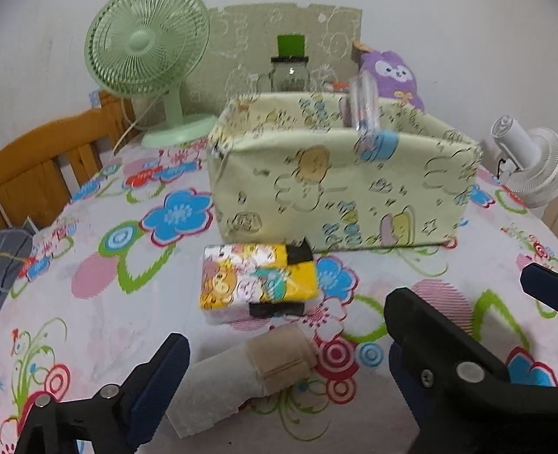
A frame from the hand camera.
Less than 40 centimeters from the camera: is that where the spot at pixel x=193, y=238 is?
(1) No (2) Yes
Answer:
(2)
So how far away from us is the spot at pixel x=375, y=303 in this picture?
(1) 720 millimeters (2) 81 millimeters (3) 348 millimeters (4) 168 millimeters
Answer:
(4)
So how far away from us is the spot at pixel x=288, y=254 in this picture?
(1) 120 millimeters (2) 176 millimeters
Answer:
(2)
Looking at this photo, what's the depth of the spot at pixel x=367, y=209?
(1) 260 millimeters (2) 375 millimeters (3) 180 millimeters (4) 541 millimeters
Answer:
(3)
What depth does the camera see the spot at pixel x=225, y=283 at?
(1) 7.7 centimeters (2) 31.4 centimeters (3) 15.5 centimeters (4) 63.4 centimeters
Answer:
(3)
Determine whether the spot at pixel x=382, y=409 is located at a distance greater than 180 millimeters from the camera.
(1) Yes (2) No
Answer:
(2)
